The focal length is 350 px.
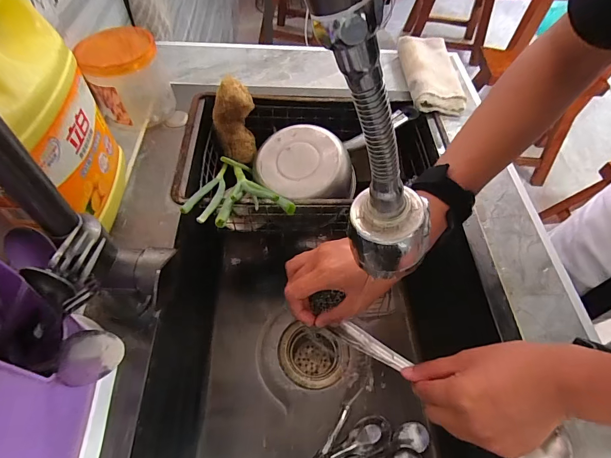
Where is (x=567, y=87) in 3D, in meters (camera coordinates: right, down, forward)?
(0.232, -0.125, 0.311)

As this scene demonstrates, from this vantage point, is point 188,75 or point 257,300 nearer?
point 188,75

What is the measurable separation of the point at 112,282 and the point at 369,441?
39.5 cm

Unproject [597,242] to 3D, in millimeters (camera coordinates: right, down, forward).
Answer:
(394, 18, 475)

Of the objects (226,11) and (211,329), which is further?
(226,11)

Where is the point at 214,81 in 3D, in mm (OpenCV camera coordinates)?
(-152, -247, 587)

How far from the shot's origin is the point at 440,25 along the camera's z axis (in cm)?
224.3

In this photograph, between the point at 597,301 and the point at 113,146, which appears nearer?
the point at 113,146

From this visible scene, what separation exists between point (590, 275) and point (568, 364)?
31.4 centimetres

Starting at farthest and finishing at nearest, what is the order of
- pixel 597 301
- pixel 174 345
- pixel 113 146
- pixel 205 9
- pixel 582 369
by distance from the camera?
pixel 205 9 > pixel 174 345 > pixel 597 301 > pixel 113 146 > pixel 582 369

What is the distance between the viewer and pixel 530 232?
1.480ft

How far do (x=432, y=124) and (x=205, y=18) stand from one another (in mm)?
1288

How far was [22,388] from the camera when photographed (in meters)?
0.216

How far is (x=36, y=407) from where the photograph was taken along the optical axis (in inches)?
8.71

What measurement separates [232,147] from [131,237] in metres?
0.223

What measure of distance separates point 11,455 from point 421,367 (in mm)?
292

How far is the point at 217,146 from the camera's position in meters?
0.555

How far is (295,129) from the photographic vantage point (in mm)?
515

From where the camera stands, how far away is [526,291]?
1.324 feet

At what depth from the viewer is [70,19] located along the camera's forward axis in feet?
1.438

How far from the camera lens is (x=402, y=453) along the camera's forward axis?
476 millimetres

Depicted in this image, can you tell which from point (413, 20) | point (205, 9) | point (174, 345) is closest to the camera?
point (174, 345)

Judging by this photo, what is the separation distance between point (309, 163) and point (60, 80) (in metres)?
0.291
